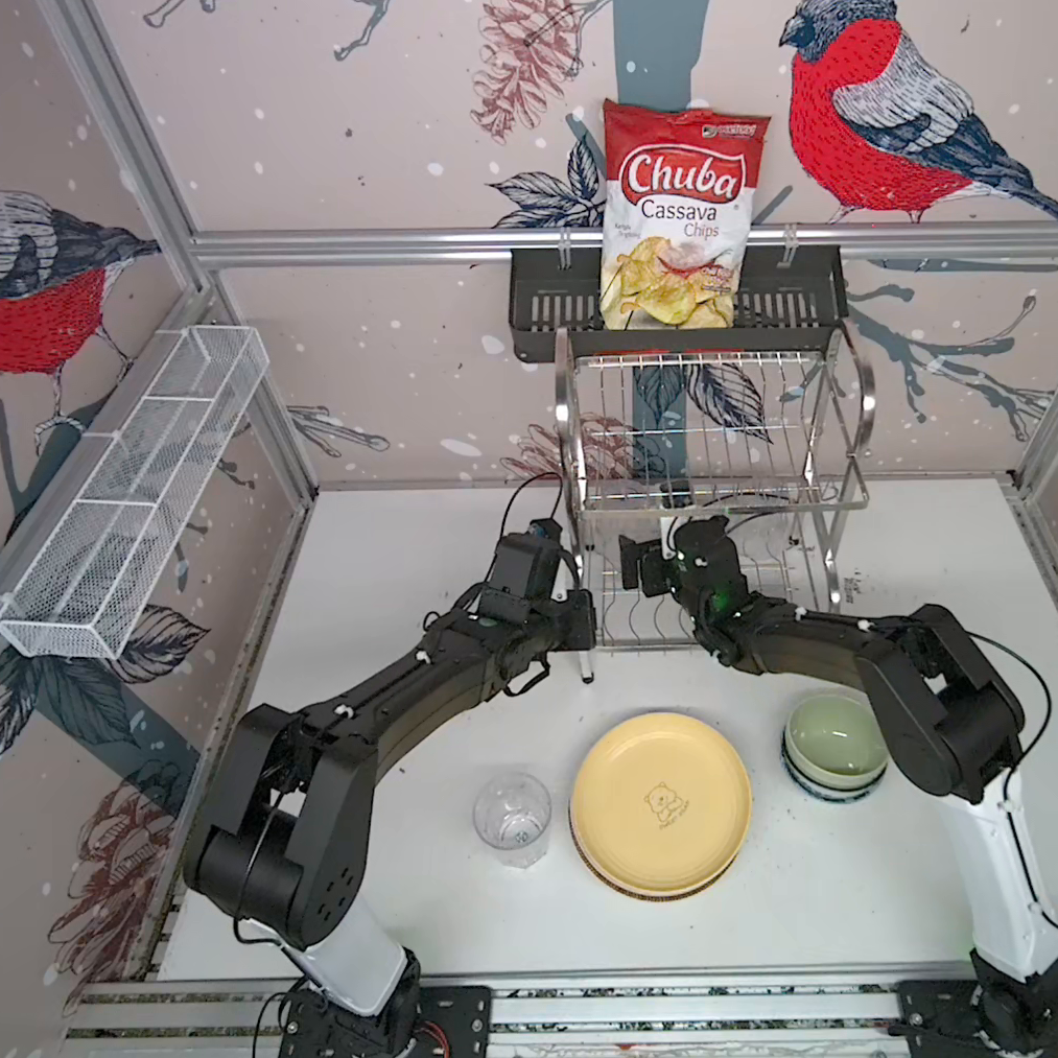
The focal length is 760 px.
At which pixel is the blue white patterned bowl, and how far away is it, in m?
(836, 795), 0.832 m
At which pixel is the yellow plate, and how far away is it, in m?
(660, 804), 0.862 m
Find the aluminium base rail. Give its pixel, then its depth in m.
(812, 1050), 0.736 m
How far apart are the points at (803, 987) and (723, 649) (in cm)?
35.5
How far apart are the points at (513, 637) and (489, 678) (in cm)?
4.6
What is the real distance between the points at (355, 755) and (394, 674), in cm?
10.9
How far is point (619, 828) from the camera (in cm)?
85.2
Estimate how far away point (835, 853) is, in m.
0.868
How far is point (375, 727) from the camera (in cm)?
50.9
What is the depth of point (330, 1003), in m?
0.638
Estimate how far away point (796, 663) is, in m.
0.720
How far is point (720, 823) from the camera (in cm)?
84.5
